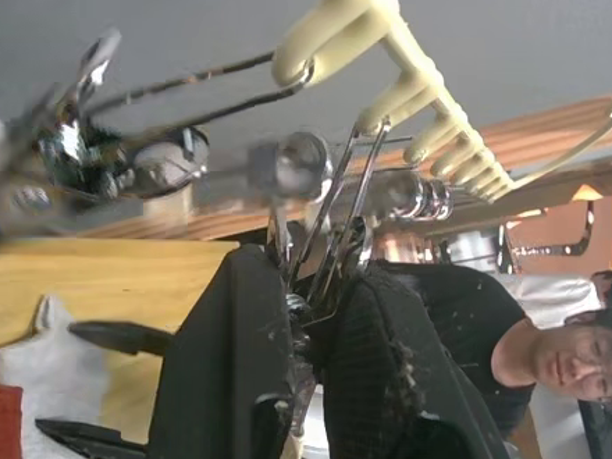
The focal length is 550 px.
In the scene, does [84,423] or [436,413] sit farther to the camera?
[84,423]

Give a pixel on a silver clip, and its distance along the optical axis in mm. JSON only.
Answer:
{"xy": [316, 230], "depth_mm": 96}

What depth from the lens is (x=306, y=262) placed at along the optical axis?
9.2cm

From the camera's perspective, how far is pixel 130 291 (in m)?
0.45

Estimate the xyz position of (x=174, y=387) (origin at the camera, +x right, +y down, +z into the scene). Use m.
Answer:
(-0.016, 0.019, 0.064)

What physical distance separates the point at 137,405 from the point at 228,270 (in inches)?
14.54

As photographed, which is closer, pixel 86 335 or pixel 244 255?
pixel 244 255

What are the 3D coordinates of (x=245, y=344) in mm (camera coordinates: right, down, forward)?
(-7, 14, 66)

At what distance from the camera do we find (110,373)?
0.40m

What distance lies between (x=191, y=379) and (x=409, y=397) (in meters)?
0.03

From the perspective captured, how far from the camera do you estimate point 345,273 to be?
0.289ft

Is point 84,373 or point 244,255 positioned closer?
point 244,255

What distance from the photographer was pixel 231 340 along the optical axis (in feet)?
0.22

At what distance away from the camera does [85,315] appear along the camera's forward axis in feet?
1.31

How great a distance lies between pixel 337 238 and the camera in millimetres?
92

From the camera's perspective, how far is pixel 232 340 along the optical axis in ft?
0.22

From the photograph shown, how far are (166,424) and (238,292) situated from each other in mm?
20

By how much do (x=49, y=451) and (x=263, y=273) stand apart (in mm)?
319
